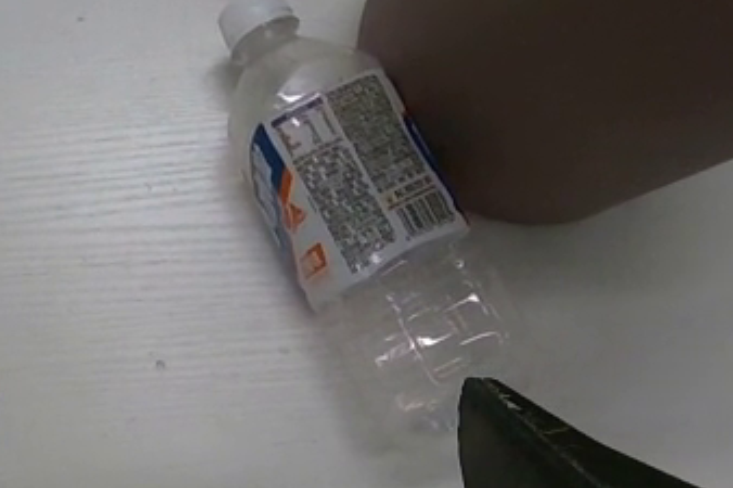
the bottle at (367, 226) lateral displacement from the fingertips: right by 1.9 in
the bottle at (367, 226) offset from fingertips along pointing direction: 5.5 in
